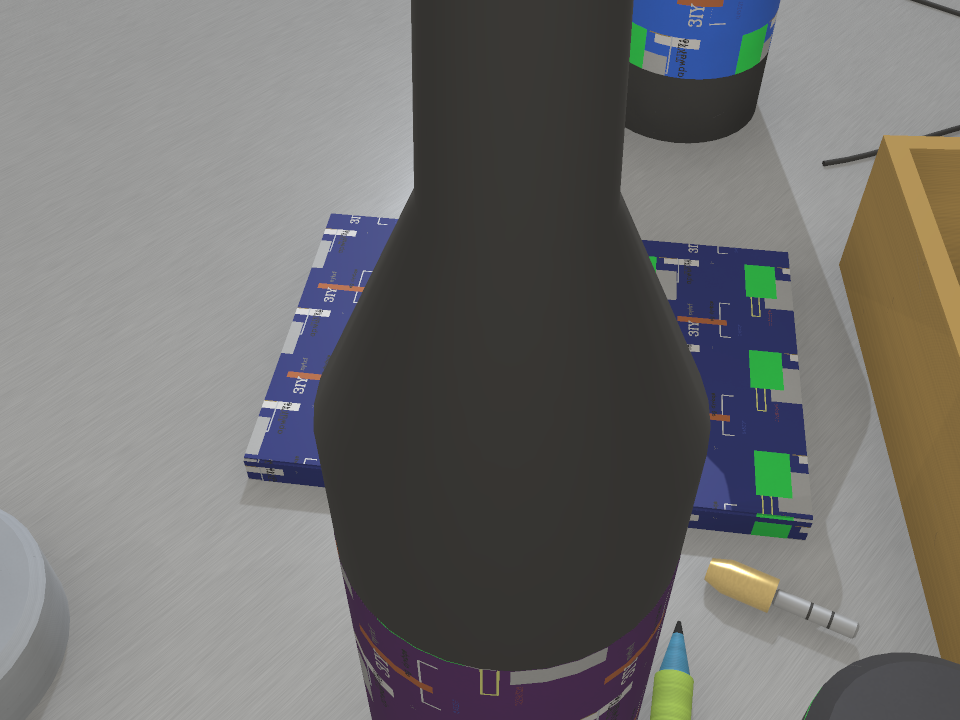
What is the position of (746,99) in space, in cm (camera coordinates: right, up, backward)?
(14.3, 14.0, -55.5)

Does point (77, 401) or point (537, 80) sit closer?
point (537, 80)

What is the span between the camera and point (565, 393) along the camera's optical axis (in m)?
0.161

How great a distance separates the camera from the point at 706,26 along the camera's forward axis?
0.509 metres

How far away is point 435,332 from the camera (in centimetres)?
15.9

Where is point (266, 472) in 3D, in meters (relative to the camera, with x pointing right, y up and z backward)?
(-0.085, -0.045, -0.409)

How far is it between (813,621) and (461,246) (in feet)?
0.878

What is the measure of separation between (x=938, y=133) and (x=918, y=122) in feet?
0.051

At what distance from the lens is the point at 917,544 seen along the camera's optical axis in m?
0.387

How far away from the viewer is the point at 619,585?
18.6 centimetres

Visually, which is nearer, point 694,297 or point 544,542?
point 544,542

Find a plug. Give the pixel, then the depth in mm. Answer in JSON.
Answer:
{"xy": [766, 593], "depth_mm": 365}

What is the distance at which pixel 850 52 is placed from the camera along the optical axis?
2.037ft

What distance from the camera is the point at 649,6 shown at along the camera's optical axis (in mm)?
513

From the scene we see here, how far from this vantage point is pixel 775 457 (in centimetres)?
40.4

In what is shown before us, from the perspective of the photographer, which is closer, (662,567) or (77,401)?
(662,567)

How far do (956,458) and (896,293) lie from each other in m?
0.088

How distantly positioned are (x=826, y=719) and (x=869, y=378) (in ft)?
0.865
